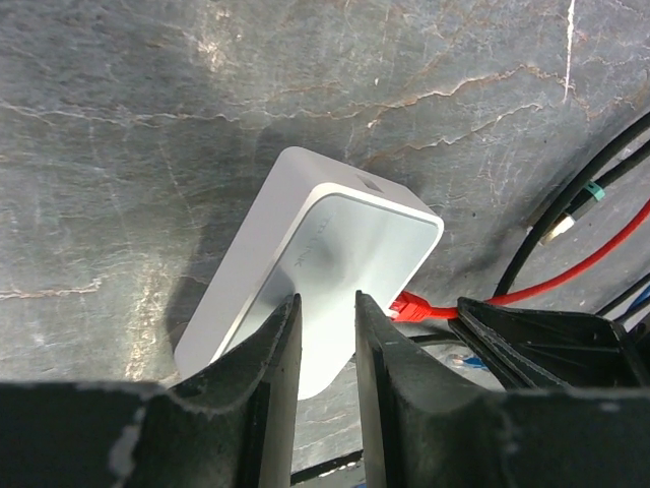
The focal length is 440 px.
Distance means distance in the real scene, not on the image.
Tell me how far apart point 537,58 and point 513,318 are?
0.131m

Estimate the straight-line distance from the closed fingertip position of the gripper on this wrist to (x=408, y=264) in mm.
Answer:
36

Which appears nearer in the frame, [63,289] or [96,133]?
[96,133]

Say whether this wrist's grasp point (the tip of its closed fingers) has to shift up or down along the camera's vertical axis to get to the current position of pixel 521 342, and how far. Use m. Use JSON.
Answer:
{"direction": "down", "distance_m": 0.031}

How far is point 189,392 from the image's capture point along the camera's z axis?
2.72 inches

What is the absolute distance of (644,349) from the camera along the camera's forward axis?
0.706ft

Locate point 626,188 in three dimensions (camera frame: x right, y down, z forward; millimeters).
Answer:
(199, -37, 284)

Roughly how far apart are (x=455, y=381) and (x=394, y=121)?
3.94 inches

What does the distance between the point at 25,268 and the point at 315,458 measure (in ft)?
0.846

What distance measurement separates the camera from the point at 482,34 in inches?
5.71

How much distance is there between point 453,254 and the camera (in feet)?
0.750

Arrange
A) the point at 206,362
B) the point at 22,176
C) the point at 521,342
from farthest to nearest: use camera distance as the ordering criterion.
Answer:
the point at 521,342 > the point at 206,362 > the point at 22,176

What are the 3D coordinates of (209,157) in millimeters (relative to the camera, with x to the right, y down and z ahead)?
(-33, -25, 126)

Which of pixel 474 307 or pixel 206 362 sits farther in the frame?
pixel 474 307

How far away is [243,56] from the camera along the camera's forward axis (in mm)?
113

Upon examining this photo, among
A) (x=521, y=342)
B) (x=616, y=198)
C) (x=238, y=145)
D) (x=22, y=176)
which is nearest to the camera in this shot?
(x=22, y=176)

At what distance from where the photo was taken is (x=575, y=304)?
39.4 centimetres

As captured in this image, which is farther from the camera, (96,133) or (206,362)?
(206,362)

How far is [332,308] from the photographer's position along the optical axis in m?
0.162

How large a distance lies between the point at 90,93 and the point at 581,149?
0.734 ft

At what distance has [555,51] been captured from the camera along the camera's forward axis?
16.7 cm

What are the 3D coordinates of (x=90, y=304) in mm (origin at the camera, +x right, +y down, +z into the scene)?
(-74, 19, 139)

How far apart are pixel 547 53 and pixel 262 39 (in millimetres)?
117

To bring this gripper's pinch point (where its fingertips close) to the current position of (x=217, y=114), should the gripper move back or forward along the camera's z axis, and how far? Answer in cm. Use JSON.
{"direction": "back", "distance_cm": 3.0}

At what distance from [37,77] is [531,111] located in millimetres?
175

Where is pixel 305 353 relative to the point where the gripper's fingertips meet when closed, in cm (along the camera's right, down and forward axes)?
(-0.8, 2.4, 2.3)

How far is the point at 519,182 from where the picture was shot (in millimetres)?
215
